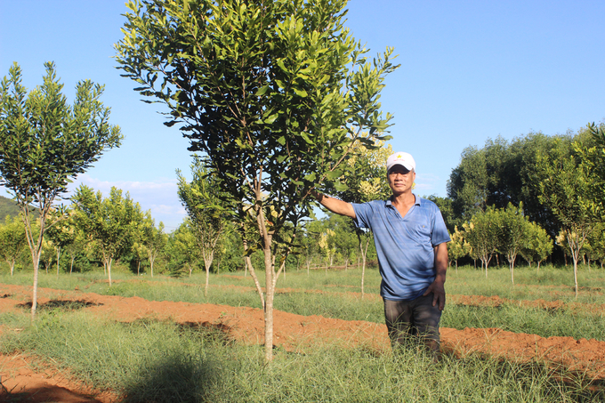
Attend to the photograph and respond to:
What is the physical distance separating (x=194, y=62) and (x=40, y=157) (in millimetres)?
6023

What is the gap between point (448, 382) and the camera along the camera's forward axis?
2658 mm

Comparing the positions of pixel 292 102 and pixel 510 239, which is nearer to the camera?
pixel 292 102

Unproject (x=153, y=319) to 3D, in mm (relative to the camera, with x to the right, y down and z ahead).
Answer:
(-2856, 2268, 6641)

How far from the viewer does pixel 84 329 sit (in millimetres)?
5492

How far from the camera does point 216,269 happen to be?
108 ft

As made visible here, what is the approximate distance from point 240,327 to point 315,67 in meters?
5.46

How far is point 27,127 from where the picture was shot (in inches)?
281

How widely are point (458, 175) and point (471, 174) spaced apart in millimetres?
3474

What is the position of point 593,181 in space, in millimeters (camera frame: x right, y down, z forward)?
(7641, -513, 9086)

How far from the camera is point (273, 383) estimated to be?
292 cm

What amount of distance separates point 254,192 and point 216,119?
0.81 meters

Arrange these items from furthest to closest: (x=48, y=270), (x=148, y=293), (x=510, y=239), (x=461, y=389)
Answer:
(x=48, y=270) > (x=510, y=239) > (x=148, y=293) > (x=461, y=389)

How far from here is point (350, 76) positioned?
322cm

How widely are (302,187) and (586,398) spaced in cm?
289

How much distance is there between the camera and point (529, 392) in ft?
8.11

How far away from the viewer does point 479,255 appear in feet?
83.9

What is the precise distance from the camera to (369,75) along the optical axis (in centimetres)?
312

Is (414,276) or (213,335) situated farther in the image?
(213,335)

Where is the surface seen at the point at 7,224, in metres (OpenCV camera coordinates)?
(-25.14, 1.97, 29.53)

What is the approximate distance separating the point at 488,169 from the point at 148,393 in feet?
135

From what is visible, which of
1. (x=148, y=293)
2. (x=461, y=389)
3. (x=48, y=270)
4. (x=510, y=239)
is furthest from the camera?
(x=48, y=270)

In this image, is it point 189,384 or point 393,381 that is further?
point 189,384
